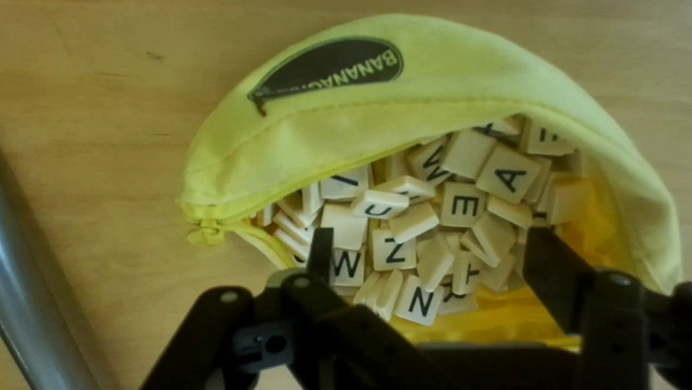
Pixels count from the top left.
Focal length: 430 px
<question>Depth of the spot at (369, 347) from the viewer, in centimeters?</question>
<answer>About 8.7 cm.</answer>
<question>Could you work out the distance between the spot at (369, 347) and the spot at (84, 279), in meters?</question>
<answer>About 0.174 m.</answer>
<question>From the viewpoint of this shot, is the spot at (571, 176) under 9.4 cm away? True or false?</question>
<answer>False.</answer>
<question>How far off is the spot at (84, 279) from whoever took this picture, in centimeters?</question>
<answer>About 20.5 cm.</answer>
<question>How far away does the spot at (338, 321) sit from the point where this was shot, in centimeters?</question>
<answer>About 9.5 cm.</answer>
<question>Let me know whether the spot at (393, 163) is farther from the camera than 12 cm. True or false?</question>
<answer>True.</answer>
